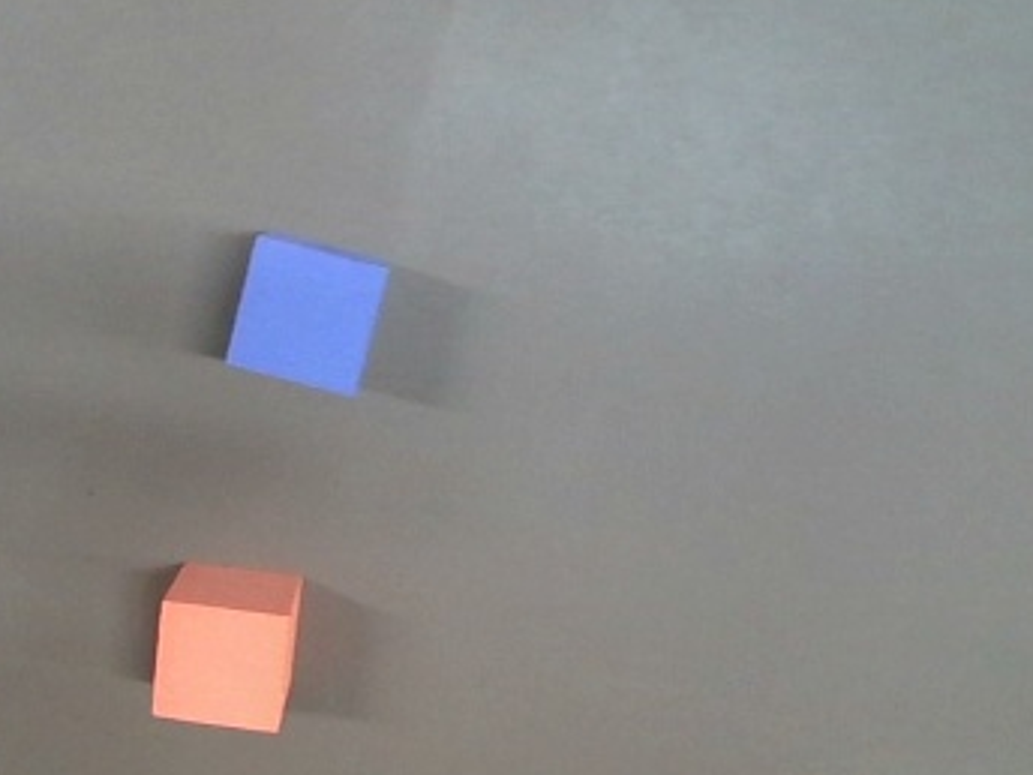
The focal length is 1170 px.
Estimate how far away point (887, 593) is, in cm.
59.1
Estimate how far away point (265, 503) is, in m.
0.603
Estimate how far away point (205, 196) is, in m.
0.574
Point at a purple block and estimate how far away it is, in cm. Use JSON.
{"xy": [307, 310], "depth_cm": 52.4}
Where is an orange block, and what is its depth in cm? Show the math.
Position in the image: (226, 647)
Edge pixels: (216, 725), (235, 570)
Size in the image = √((235 - 216)² + (725 - 570)²) = 156 px
Physical size ≈ 7.8 cm
Distance from the camera = focal length × physical size / size in the image = 1170 × 7.8 / 156 = 58.5 cm
